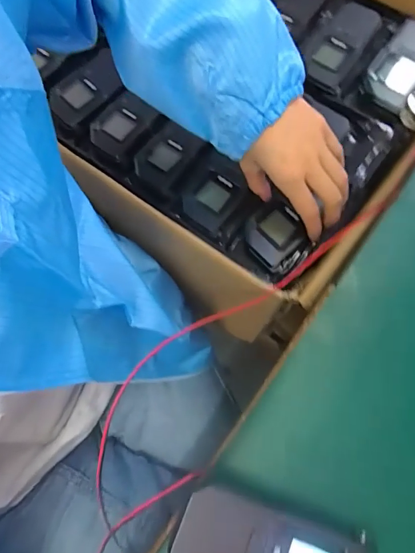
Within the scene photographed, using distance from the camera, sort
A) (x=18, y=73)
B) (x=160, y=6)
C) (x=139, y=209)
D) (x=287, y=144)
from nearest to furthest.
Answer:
(x=18, y=73) < (x=160, y=6) < (x=287, y=144) < (x=139, y=209)

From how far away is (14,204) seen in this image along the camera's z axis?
0.700 ft

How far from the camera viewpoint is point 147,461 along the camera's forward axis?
0.438 meters

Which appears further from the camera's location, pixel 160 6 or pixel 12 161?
pixel 160 6

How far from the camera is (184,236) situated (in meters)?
0.376

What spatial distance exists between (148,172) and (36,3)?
0.188 meters

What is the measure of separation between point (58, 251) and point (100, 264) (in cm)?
9.1

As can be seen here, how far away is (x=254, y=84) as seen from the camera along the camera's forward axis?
0.304 meters

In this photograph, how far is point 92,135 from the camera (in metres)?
0.453

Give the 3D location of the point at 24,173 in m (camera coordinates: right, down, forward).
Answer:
(-0.104, -0.059, 0.221)

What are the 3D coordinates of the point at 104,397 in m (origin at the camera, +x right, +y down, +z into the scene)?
(-0.105, 0.124, 0.396)

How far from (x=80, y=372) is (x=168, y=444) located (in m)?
0.191

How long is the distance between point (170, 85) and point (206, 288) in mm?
195

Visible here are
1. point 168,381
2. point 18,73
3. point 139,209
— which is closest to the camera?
point 18,73

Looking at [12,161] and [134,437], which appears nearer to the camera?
[12,161]

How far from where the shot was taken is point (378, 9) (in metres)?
0.448

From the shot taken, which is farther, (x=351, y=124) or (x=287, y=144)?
(x=351, y=124)

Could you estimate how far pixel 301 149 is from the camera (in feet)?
1.077

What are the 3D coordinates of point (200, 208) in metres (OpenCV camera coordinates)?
(-0.007, -0.071, 0.407)

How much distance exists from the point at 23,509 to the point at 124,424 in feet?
0.414

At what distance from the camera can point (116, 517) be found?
0.391m

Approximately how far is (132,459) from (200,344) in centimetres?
14.8

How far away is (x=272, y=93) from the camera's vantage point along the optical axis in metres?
0.308
